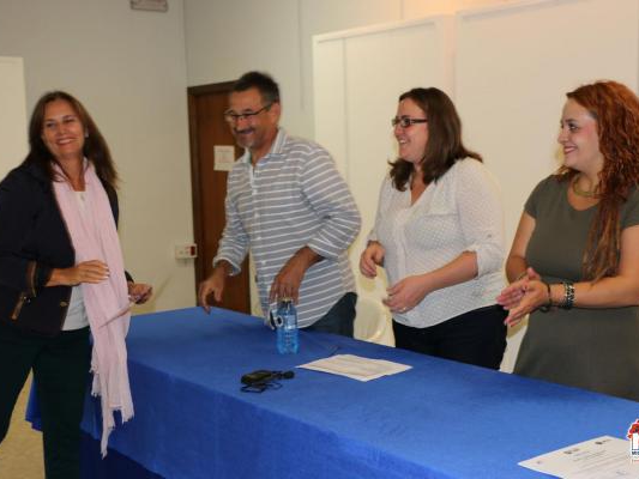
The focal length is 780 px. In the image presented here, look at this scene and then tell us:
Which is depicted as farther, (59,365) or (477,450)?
(59,365)

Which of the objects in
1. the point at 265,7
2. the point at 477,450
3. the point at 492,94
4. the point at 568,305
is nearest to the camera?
the point at 477,450

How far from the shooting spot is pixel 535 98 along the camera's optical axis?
3.32 m

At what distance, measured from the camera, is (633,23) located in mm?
2994

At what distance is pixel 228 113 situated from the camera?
107 inches

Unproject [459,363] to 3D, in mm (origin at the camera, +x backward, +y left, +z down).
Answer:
(-2152, -388, 343)

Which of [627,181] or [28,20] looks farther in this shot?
[28,20]

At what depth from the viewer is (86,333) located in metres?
2.57

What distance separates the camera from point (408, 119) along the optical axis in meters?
2.44

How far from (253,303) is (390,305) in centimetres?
403

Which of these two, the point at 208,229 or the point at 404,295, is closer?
the point at 404,295

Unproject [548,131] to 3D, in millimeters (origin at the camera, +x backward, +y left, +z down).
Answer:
(-3290, -969, -459)

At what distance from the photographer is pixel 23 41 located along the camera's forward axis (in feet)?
18.9

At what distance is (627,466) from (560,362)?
2.13 feet

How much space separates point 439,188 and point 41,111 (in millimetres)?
1286

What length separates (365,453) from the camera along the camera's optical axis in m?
1.57

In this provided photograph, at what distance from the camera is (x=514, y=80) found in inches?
133

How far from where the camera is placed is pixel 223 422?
6.47ft

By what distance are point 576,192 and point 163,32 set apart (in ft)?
16.6

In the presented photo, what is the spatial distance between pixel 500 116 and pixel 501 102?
6 centimetres

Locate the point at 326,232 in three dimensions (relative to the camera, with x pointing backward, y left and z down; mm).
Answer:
(-2594, -24, -22)

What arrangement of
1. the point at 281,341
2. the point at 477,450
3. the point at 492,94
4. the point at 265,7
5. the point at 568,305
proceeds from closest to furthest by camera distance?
1. the point at 477,450
2. the point at 568,305
3. the point at 281,341
4. the point at 492,94
5. the point at 265,7

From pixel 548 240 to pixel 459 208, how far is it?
0.34m
